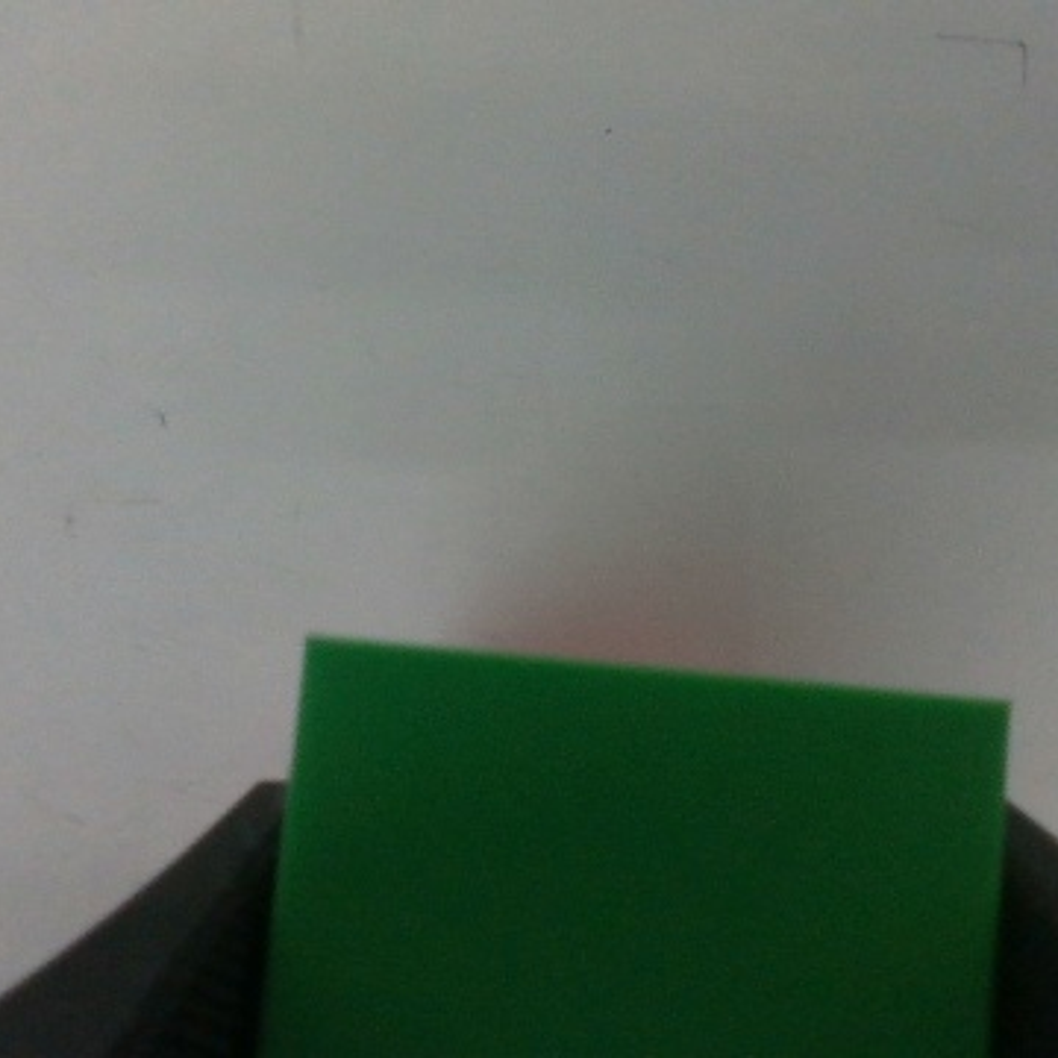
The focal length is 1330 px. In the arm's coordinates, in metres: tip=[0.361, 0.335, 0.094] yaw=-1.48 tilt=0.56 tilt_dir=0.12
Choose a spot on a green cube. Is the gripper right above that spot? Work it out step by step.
Green cube: pixel (630, 862)
Spot straight below the gripper: (615, 880)
Gap right in the picture ≈ 0.000 m
Gap up in the picture ≈ 0.002 m
Picture right, in the arm's axes = (cos(yaw), sin(yaw)) = (cos(-1.48), sin(-1.48)) = (0.091, -0.996)
Picture up, in the arm's axes = (-sin(yaw), cos(yaw)) = (0.996, 0.091)
Move = gap right × picture right + gap up × picture up = 0.000 × (0.091, -0.996) + 0.002 × (0.996, 0.091) = (0.002, 0.000) m
Target = tip + move = (0.361, 0.335) + (0.002, 0.000) = (0.363, 0.335) m
Length of the move = √(0.002² + 0.000²) = 0.002 m
Lined up (within 0.02 m)? 0.002 < 0.02, so yes
